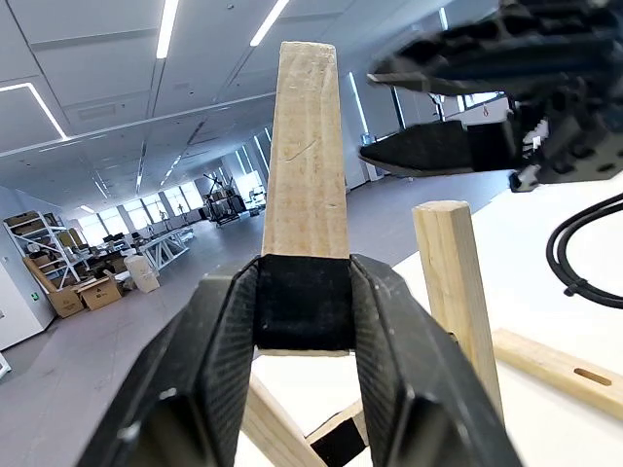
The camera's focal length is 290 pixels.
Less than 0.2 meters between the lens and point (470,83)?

yes

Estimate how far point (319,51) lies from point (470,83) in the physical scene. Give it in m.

About 0.080 meters apart.

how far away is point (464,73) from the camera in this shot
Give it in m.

It's 0.108 meters away.

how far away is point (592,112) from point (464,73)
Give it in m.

They're about 0.050 meters apart.

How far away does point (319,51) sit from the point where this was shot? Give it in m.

Looks like 0.152 meters.

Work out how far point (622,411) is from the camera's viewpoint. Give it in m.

0.243 meters.

